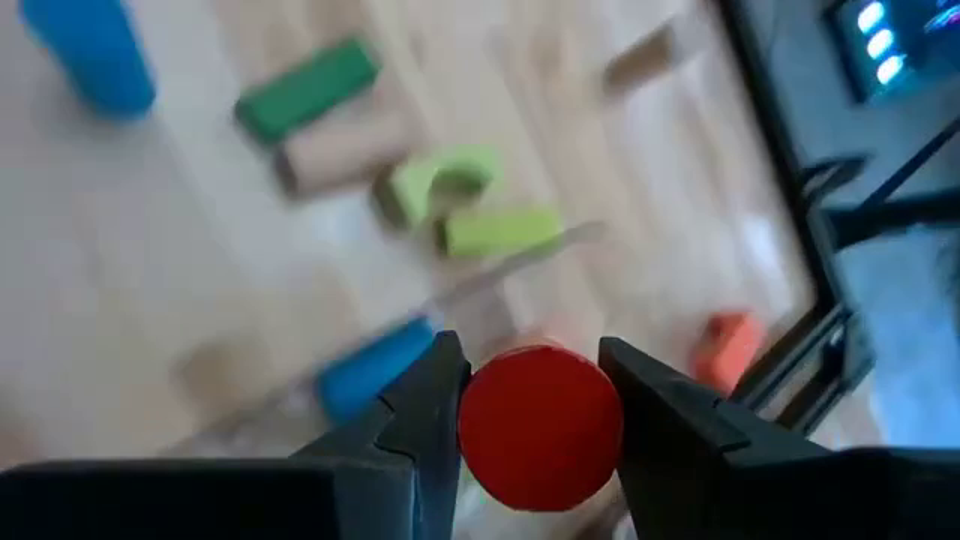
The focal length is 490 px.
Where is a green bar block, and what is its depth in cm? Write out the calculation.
Position in the image: (281, 105)
Edges: (247, 126), (366, 54)
Size in the image = √((366 − 247)² + (126 − 54)²) = 139 px
Physical size ≈ 7.3 cm
Distance = focal length × physical size ÷ size in the image = 490 × 7.3 ÷ 139 = 25.7 cm
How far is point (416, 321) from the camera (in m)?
0.258
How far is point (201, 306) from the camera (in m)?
0.227
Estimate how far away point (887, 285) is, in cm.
227.3
